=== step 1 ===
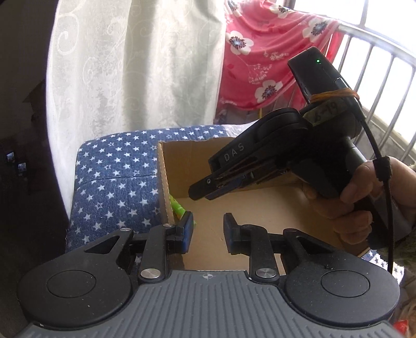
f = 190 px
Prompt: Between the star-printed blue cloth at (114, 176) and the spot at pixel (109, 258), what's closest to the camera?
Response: the spot at pixel (109, 258)

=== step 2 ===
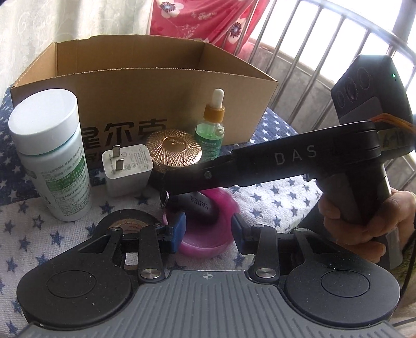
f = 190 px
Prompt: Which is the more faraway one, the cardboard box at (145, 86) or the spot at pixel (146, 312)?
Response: the cardboard box at (145, 86)

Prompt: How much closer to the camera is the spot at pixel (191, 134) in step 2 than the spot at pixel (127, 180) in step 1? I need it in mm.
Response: 97 millimetres

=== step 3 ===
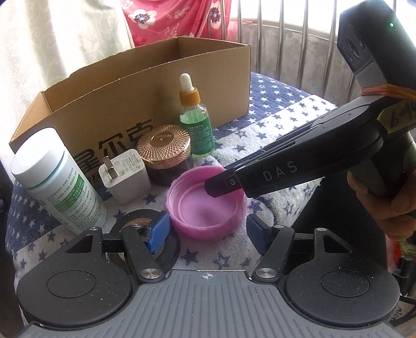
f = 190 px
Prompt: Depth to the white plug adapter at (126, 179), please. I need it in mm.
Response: about 165 millimetres

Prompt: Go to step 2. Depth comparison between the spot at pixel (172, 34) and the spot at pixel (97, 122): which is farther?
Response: the spot at pixel (172, 34)

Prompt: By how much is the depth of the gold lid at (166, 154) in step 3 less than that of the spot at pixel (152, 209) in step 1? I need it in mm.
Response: 112 millimetres

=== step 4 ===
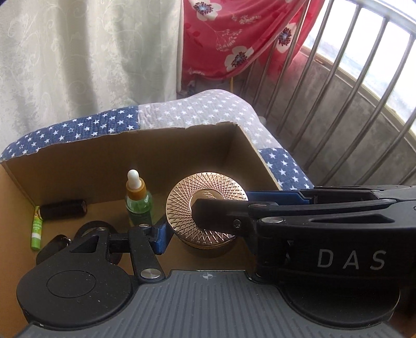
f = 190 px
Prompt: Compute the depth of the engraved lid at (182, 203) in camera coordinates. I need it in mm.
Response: about 125 millimetres

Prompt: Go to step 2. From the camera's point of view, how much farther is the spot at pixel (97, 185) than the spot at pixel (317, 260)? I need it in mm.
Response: about 117 millimetres

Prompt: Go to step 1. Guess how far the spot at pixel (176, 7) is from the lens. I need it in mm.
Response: about 662 millimetres

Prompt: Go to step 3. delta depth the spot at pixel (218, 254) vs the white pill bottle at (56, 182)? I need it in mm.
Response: about 41 millimetres

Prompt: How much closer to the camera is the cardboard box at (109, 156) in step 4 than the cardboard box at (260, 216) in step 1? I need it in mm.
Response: 121 millimetres

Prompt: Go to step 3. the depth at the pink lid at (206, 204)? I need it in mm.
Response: about 175 millimetres

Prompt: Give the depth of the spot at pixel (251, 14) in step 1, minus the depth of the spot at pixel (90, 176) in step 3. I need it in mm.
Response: 942 millimetres

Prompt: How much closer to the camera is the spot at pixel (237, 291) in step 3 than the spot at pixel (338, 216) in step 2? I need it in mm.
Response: 77 millimetres

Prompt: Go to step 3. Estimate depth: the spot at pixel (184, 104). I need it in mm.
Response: about 191 millimetres

